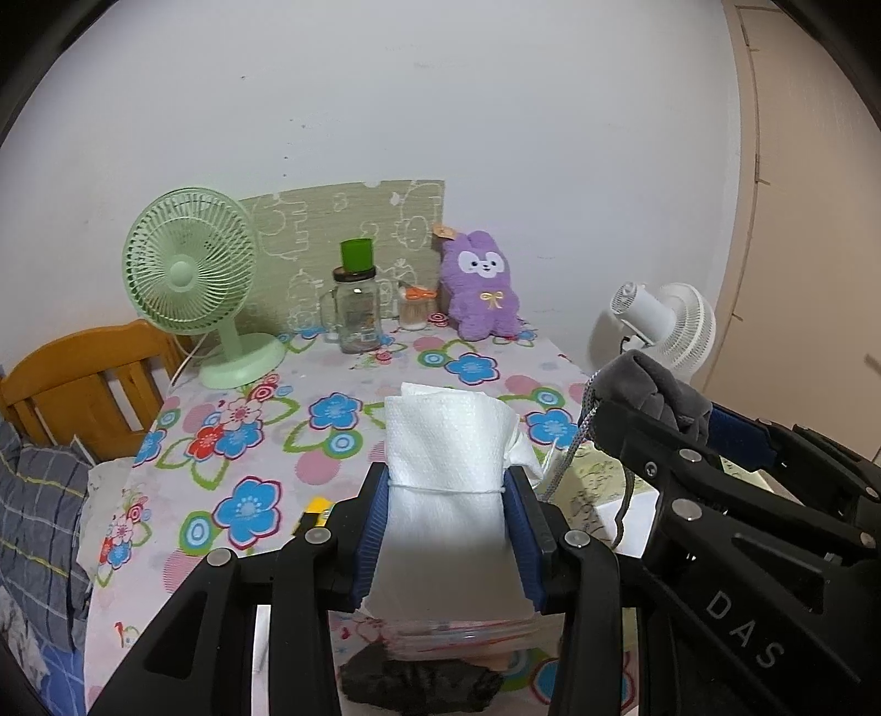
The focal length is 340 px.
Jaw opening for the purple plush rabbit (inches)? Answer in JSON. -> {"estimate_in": 4.6}
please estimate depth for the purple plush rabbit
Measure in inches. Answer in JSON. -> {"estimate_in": 22.9}
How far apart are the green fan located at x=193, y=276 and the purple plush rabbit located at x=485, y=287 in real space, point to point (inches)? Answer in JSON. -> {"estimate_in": 18.5}
